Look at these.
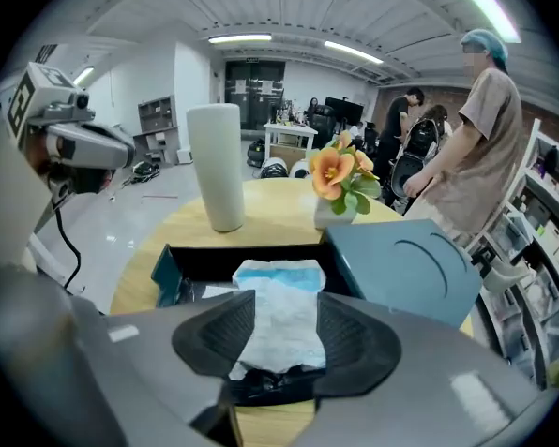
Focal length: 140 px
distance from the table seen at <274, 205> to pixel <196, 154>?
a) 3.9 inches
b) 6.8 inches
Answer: b) 6.8 inches
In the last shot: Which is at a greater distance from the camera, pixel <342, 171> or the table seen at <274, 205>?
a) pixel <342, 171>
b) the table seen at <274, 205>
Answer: b) the table seen at <274, 205>
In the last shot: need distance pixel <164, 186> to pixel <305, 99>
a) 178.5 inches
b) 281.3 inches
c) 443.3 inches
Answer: a) 178.5 inches
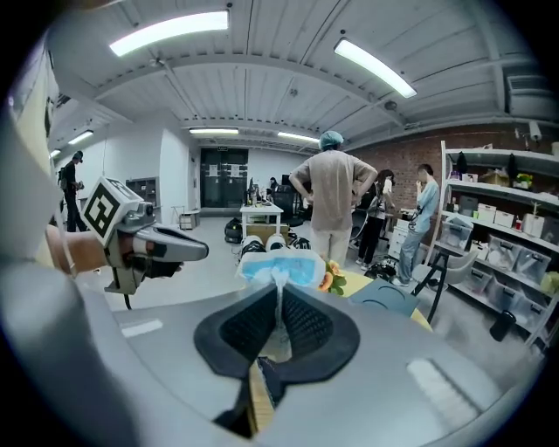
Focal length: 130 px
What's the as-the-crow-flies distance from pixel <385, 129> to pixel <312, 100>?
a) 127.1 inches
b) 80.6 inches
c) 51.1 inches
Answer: b) 80.6 inches
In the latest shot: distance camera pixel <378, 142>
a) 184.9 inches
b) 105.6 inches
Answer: b) 105.6 inches
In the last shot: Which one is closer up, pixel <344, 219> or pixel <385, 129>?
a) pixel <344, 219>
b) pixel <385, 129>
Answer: a) pixel <344, 219>
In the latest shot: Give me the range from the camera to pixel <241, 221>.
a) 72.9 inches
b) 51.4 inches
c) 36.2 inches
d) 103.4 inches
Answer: d) 103.4 inches
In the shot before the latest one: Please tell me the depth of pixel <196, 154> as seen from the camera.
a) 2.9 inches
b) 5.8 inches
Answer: b) 5.8 inches
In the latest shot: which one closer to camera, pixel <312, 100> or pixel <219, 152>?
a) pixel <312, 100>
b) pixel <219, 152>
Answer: a) pixel <312, 100>
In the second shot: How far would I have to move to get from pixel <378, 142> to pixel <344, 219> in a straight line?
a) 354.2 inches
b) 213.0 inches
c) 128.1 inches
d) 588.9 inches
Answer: c) 128.1 inches
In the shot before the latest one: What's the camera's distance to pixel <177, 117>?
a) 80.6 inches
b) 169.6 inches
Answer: a) 80.6 inches
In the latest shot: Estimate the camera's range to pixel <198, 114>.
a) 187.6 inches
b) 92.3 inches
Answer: b) 92.3 inches
